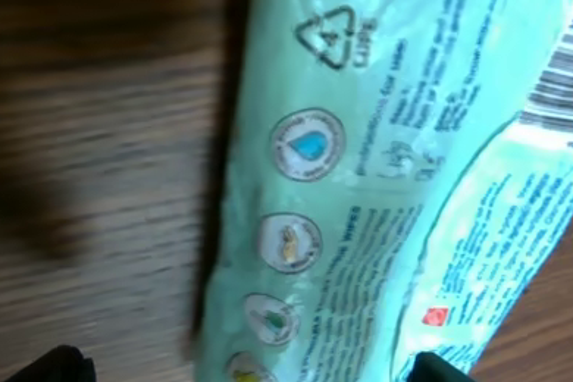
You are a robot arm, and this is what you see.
In the camera image, is it false that the teal packet seen at (459, 58) isn't on the recycling triangle's left?
no
If a finger tracing straight across the picture must touch the recycling triangle before the teal packet seen at (459, 58), does it start from the left or right?
left
